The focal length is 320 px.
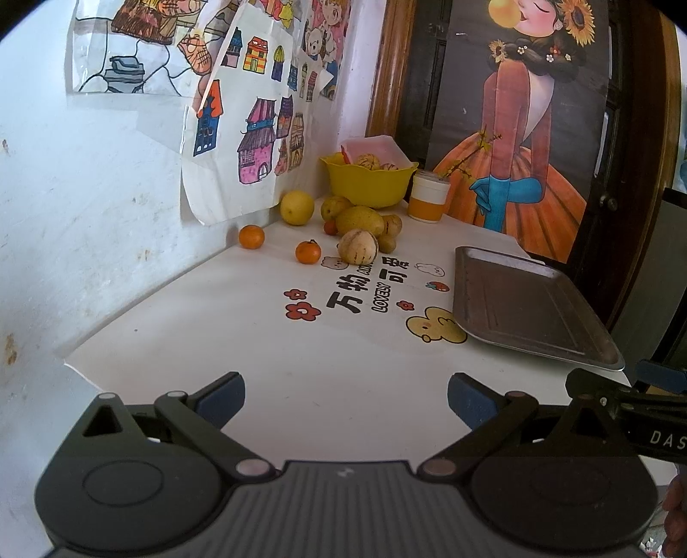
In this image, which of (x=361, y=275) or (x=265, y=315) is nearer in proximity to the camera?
(x=265, y=315)

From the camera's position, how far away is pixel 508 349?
0.268 m

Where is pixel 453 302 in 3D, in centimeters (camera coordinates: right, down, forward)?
(11.9, 0.6, 33.8)

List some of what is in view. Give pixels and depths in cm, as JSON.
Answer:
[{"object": "orange-and-white cup", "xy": [427, 195], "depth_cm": 63.0}, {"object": "white table", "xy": [301, 365], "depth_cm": 21.3}, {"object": "striped cream melon", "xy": [357, 246], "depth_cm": 36.8}, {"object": "yellow lemon", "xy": [297, 207], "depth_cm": 47.1}, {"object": "yellow bowl", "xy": [369, 183], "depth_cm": 60.5}, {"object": "tray", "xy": [524, 305], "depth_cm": 36.1}]

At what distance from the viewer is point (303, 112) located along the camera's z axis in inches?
18.72

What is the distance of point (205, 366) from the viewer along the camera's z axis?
0.632 ft

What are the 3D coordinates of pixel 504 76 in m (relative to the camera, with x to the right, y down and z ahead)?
(0.500, -0.693, 0.728)

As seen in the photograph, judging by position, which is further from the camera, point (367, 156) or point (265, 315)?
point (367, 156)

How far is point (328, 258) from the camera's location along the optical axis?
0.392 metres

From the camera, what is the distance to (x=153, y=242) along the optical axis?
0.804 ft

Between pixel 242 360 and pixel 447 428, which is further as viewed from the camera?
pixel 242 360

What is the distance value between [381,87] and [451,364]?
71.0 centimetres

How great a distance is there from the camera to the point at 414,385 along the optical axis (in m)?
0.212

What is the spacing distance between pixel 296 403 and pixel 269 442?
0.110ft

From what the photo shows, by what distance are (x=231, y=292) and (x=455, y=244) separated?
0.422 metres

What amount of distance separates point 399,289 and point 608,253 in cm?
99.2

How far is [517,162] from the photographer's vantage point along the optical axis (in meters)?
0.846

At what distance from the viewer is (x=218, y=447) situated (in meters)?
0.064
